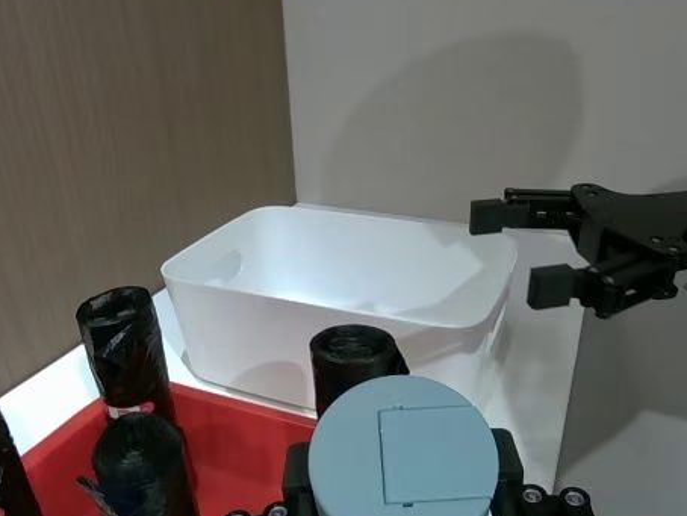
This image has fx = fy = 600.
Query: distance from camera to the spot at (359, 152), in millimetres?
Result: about 964 mm
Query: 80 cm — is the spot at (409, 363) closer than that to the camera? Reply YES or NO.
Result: YES
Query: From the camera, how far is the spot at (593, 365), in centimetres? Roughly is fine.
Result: about 97 cm
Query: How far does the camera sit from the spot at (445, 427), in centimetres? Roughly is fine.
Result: about 16 cm
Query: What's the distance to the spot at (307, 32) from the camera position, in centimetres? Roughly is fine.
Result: about 93 cm
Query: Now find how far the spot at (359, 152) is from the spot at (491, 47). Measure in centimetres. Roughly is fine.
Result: about 26 cm
